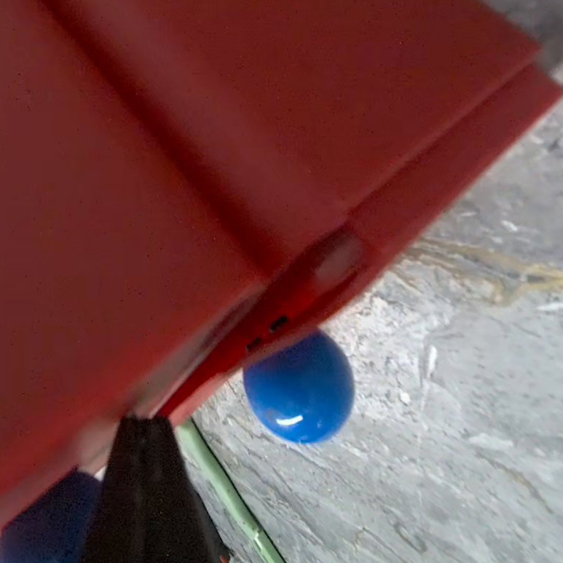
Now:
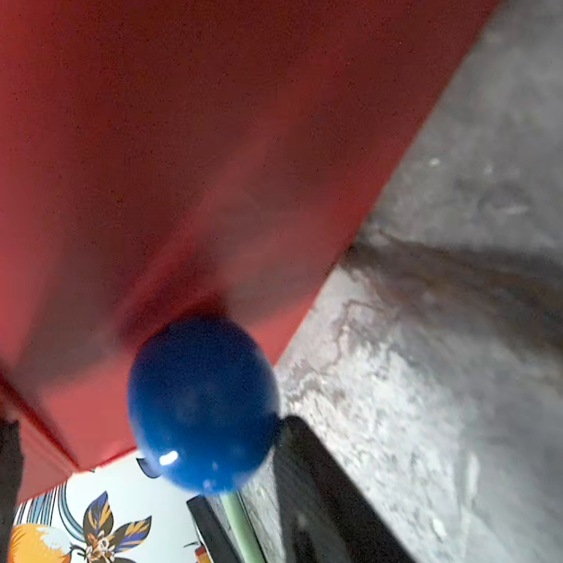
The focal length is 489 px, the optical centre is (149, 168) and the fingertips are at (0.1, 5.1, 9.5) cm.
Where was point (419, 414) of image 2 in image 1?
[395, 332]
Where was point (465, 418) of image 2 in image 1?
[429, 328]
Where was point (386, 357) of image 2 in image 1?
[369, 301]
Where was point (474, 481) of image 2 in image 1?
[433, 363]
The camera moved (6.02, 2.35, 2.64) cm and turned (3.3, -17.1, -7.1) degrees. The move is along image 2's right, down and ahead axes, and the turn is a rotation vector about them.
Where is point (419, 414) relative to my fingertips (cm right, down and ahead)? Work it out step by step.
Match in image 1: (395, 332)
Lens distortion: small
Without the rotation = (395, 332) rotated by (-3.3, 17.1, 7.1) degrees = (595, 454)
Disparity in x = 595 - 419 = 176 px
Pixels from centre = 595 - 149 = 446 px
Depth = (focal length × move right - pixels from centre × move ahead) / disparity = (489 × 6.02 - 446 × 2.64) / 176 = (2943.78 - 1177.44) / 176 = 1766.34 / 176 = 10.0 cm
Right of the camera ≈ 5.6 cm
Down from the camera ≈ 4.7 cm
From the fingertips = (right, down, depth) - fingertips = (5.6, 4.7, 10.0) - (0.1, 5.1, 9.5) = (5.5, -0.4, 0.5) cm
Would the fingertips close on that exact spot? no
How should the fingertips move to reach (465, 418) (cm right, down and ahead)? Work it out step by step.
Match in image 1: (429, 328)
Lens distortion: small
Without the rotation = (429, 328) rotated by (-3.3, 17.1, 7.1) degrees = (649, 462)
Disparity in x = 649 - 465 = 184 px
Pixels from centre = 649 - 149 = 500 px
Depth = (focal length × move right - pixels from centre × move ahead) / disparity = (489 × 6.02 - 500 × 2.64) / 184 = (2943.78 - 1320) / 184 = 1623.78 / 184 = 8.8 cm
Right of the camera ≈ 5.7 cm
Down from the camera ≈ 4.2 cm
From the fingertips = (right, down, depth) - fingertips = (5.7, 4.2, 8.8) - (0.1, 5.1, 9.5) = (5.6, -0.9, -0.7) cm
Would the fingertips close on that exact spot? no
